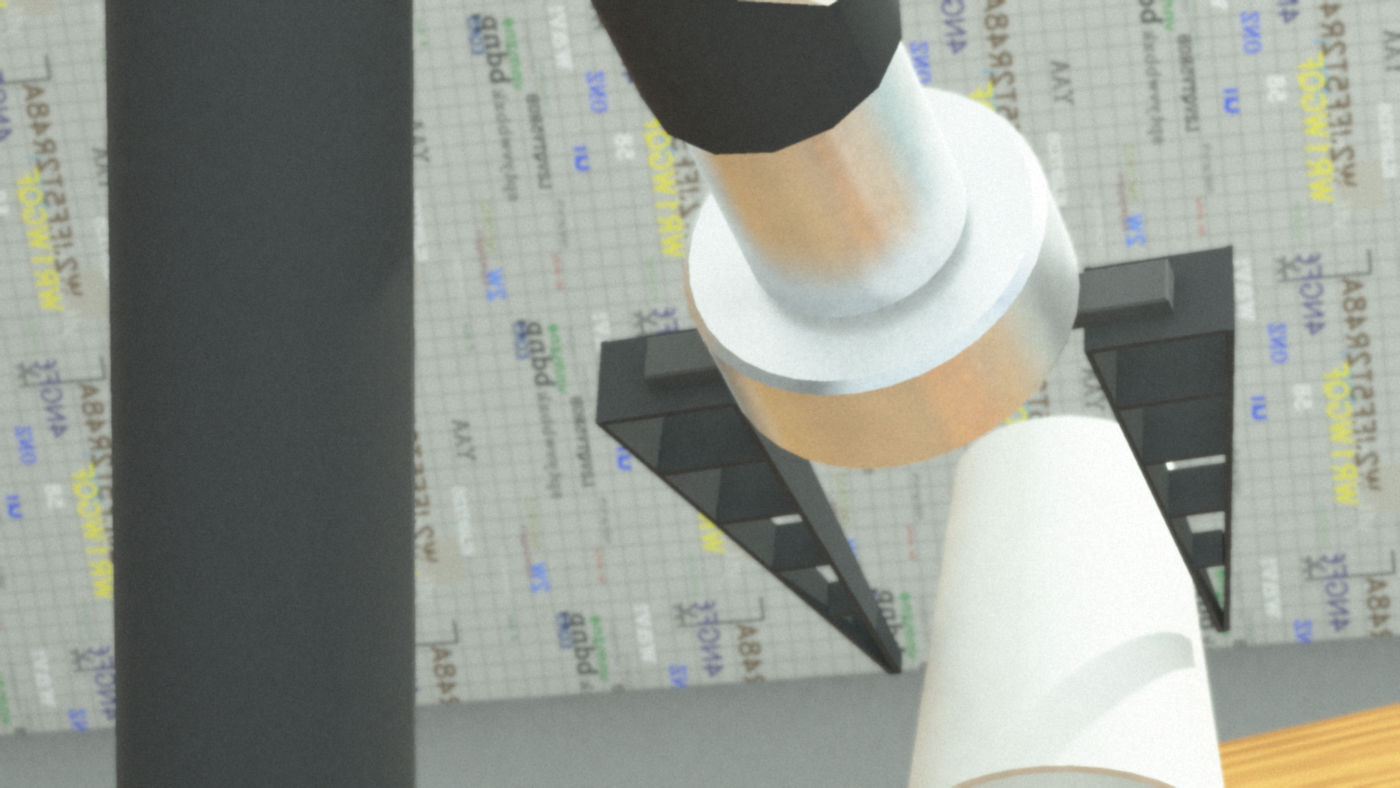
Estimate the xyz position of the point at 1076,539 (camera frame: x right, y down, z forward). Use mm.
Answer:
(85, 33, 1013)

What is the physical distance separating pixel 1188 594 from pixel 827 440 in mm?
157

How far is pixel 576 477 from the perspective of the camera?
148.14 inches

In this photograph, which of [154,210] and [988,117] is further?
[988,117]

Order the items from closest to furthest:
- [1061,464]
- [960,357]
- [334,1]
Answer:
[334,1]
[960,357]
[1061,464]

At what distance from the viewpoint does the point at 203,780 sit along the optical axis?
2.523ft

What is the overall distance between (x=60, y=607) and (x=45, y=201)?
366mm

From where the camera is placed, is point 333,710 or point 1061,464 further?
point 1061,464

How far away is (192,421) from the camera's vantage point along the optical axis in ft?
2.492

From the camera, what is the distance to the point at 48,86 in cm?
368.8

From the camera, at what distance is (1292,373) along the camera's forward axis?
3663 mm

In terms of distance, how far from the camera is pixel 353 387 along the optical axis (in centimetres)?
76.3

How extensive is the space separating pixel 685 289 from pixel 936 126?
66 mm

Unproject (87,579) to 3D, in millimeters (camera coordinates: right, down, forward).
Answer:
(-522, 158, 3844)

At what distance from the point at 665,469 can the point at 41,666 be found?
2981mm

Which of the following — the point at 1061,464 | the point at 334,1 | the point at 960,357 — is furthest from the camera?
the point at 1061,464

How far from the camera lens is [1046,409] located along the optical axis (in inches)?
145.55

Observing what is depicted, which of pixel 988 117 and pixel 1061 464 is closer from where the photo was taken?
pixel 988 117

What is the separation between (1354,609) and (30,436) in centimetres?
111.8

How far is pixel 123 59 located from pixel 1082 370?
9.682 ft

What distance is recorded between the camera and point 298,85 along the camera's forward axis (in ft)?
2.461

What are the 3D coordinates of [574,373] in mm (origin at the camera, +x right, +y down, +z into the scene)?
(-104, -17, 3729)

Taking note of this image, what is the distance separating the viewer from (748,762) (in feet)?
12.017
